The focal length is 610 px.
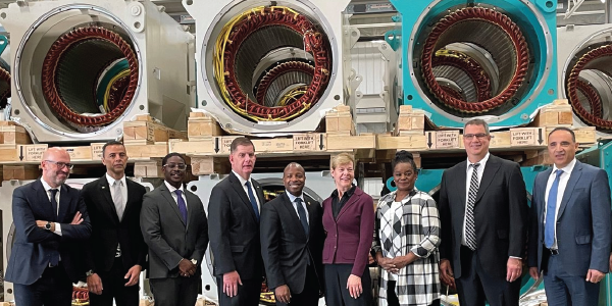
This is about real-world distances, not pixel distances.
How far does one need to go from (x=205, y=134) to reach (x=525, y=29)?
2.78 meters

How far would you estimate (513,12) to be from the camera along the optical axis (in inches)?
200

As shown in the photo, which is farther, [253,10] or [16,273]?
[253,10]

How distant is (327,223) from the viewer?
3.96 m

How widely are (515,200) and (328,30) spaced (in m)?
2.04

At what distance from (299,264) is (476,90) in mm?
3237

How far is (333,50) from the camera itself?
4.87 meters

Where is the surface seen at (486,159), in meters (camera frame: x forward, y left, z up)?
(3.85, -1.13, -0.04)

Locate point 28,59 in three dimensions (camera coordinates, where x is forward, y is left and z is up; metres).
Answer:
(5.30, 2.40, 0.81)

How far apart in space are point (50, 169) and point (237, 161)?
120 centimetres

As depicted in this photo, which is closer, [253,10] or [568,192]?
[568,192]

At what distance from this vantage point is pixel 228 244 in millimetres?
3914

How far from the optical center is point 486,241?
3729 mm

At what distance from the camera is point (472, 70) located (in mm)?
6203

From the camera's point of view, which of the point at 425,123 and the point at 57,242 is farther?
the point at 425,123

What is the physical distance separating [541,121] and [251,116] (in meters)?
2.26

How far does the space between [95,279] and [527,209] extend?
2.85 m

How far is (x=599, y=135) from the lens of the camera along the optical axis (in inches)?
247

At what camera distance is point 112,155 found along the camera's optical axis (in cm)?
422

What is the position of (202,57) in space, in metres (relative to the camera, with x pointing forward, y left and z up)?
(4.95, 0.84, 0.77)

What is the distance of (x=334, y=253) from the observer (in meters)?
3.88
